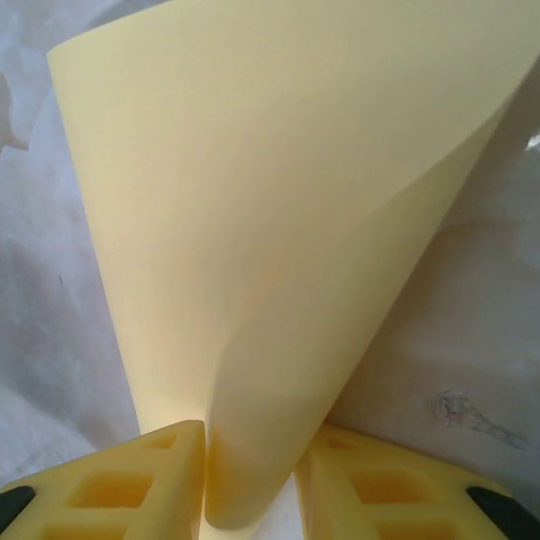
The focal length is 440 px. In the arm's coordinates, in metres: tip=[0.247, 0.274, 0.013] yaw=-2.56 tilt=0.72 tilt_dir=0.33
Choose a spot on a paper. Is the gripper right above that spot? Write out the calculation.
Paper: pixel (276, 152)
Spot straight below the gripper: (253, 441)
Offset right in the picture: about 0.003 m
Offset up in the picture: about 0.059 m
Picture right, in the arm's axes = (cos(yaw), sin(yaw)) = (cos(-2.56), sin(-2.56)) = (-0.836, -0.549)
Picture up, in the arm's axes = (-sin(yaw), cos(yaw)) = (0.549, -0.836)
Move = offset right * picture right + offset up * picture up = 0.003 * (-0.836, -0.549) + 0.059 * (0.549, -0.836) = (0.030, -0.051) m
Goal = tip + move = (0.247, 0.274) + (0.030, -0.051) = (0.277, 0.223) m
Length of the move = sqrt(0.030^2 + (-0.051)^2) = 0.059 m
Lined up (within 0.02 m)? 0.059 >= 0.02, so no
